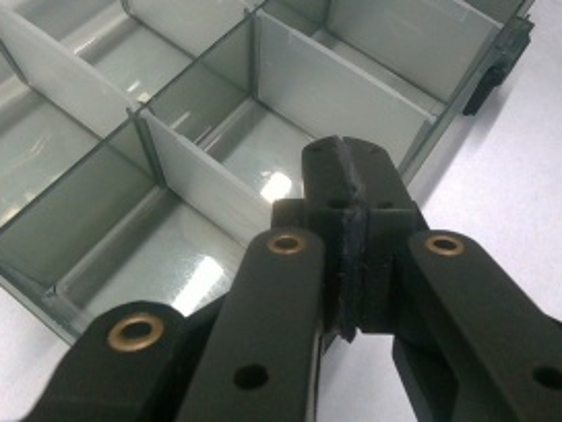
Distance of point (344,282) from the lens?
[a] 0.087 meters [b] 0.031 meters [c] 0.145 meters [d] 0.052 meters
a

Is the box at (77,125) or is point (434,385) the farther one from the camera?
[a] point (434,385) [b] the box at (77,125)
b

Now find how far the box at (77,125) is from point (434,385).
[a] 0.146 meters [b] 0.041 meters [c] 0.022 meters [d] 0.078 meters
a

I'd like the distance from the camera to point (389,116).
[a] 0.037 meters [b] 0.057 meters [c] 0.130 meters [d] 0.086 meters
c

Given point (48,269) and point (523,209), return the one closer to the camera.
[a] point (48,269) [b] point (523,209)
a

